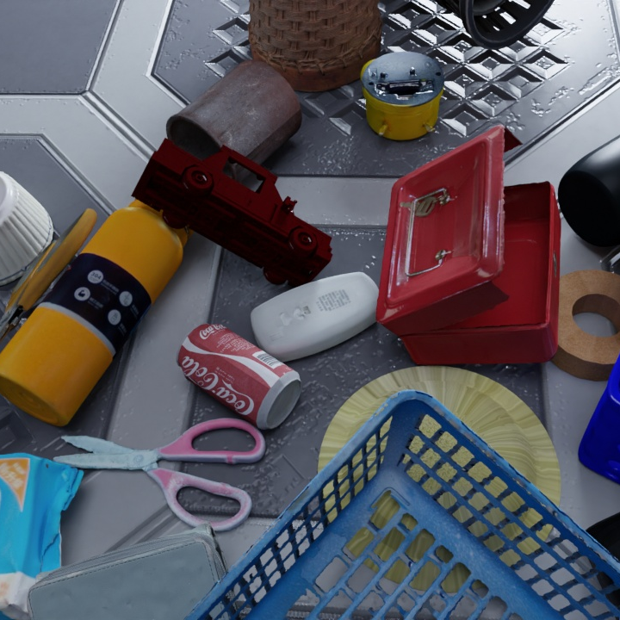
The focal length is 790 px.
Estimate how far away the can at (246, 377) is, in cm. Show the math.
Opposite edges: (185, 337), (292, 410)
Physical size across the view ≈ 10.4 cm
Size in the image = √((292 − 185)² + (410 − 337)²) = 130 px
Distance from the camera = focal length × physical size ÷ size in the image = 790 × 10.4 ÷ 130 = 63.2 cm
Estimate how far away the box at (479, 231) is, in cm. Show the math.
Opposite edges: (495, 126), (495, 363)
Physical size across the view ≈ 19.7 cm
Size in the image = 363 − 126 = 237 px
Distance from the camera = focal length × physical size ÷ size in the image = 790 × 19.7 ÷ 237 = 65.7 cm
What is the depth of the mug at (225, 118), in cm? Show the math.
Opposite edges: (195, 156), (289, 84)
Physical size across the view ≈ 11.9 cm
Size in the image = √((289 − 195)² + (156 − 84)²) = 118 px
Distance from the camera = focal length × physical size ÷ size in the image = 790 × 11.9 ÷ 118 = 79.7 cm
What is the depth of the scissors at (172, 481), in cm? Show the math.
Opposite edges: (54, 459), (251, 505)
Physical size across the view ≈ 15.7 cm
Size in the image = √((251 − 54)² + (505 − 459)²) = 202 px
Distance from the camera = focal length × physical size ÷ size in the image = 790 × 15.7 ÷ 202 = 61.4 cm
